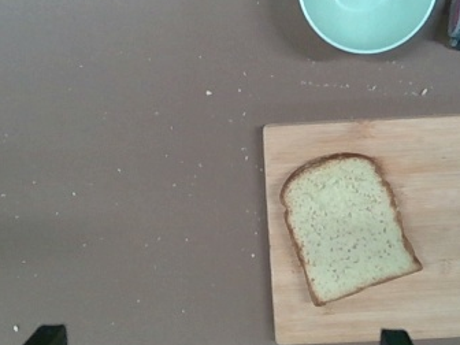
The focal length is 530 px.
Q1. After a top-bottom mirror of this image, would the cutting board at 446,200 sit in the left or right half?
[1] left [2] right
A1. [2] right

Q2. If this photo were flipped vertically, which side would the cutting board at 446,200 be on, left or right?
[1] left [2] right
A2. [2] right

